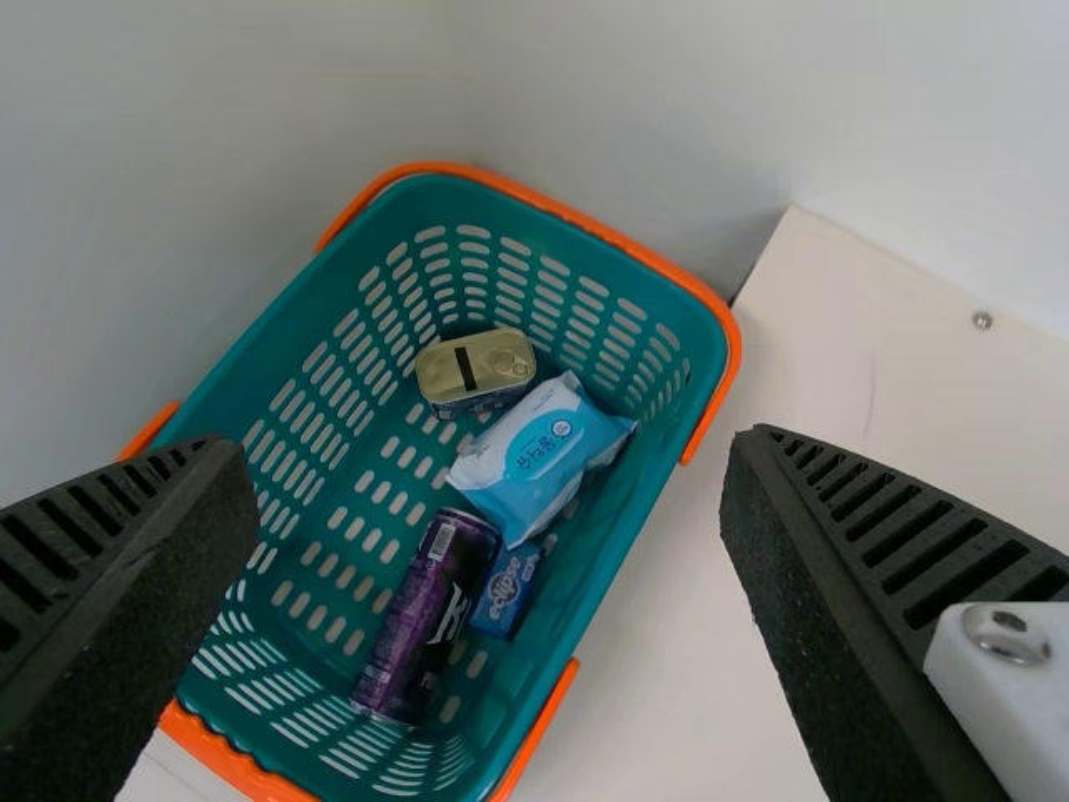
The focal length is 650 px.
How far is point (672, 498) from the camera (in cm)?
42.6
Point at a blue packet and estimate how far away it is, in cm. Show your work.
Position in the image: (498, 609)
Edges: (488, 634), (527, 542)
Size in pixels = sqrt((527 - 488)^2 + (634 - 542)^2) = 100 px
Actual size: about 7.5 cm
Depth = focal length * actual size / size in pixels = 650 * 7.5 / 100 = 48.8 cm
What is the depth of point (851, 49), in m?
0.41
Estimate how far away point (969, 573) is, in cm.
7.6
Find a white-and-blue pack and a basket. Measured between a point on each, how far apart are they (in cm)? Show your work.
White-and-blue pack: at (521, 472), depth: about 51.6 cm
Basket: at (446, 251), depth: about 51.2 cm
Difference across the image: about 18.3 cm
Depth difference = 51.6 - 51.2 = 0.4 cm
Distance = sqrt(difference across the image^2 + depth difference^2) = sqrt(18.3^2 + 0.4^2) = 18.3 cm
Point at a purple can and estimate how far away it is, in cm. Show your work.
Position in the image: (431, 605)
Edges: (383, 717), (471, 515)
Size in pixels = sqrt((471 - 383)^2 + (717 - 515)^2) = 220 px
Actual size: about 14.9 cm
Depth = focal length * actual size / size in pixels = 650 * 14.9 / 220 = 44.0 cm
